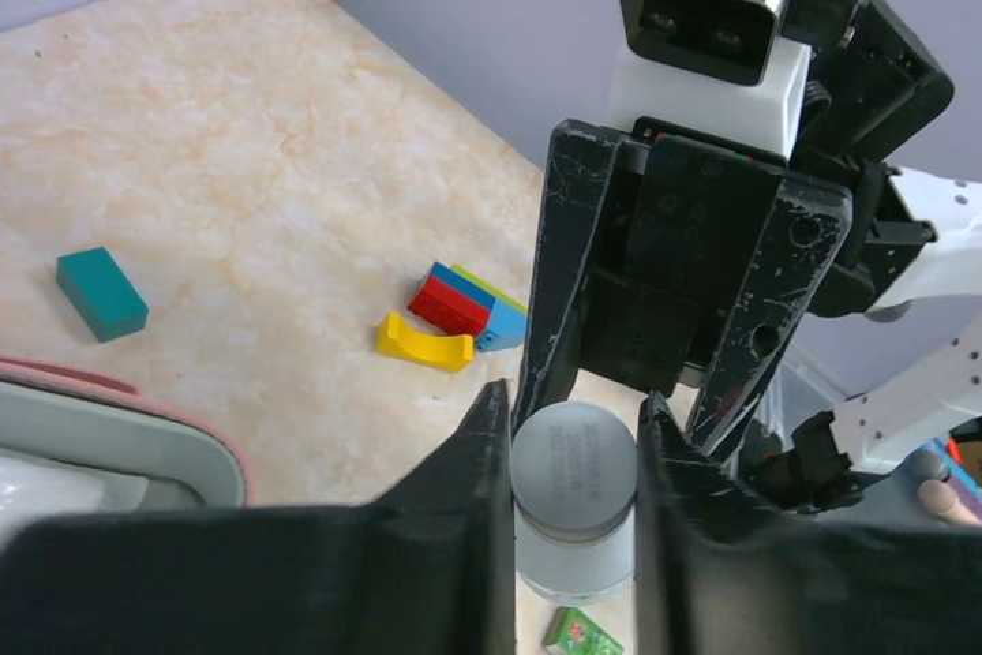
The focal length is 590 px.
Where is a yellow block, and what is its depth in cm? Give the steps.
Pixel: (445, 354)
Edge pixels: (378, 330), (471, 358)
Size in pixels = √((471 − 378)² + (358 − 330)²) = 97 px
Actual size ≈ 7.9 cm
Distance = focal length × actual size ÷ size in pixels = 590 × 7.9 ÷ 97 = 48.1 cm
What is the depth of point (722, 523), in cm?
6.9
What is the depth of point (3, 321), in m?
0.334
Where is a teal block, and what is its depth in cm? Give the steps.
Pixel: (96, 285)
Edge pixels: (73, 254), (129, 333)
Size in pixels = √((129 − 73)² + (333 − 254)²) = 97 px
Actual size ≈ 5.5 cm
Distance = focal length × actual size ÷ size in pixels = 590 × 5.5 ÷ 97 = 33.5 cm
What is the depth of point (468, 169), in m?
0.664
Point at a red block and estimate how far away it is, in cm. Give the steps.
Pixel: (441, 306)
Edge pixels: (417, 291), (482, 330)
Size in pixels = √((482 − 417)² + (330 − 291)²) = 76 px
Actual size ≈ 6.4 cm
Distance = focal length × actual size ÷ size in pixels = 590 × 6.4 ÷ 76 = 49.7 cm
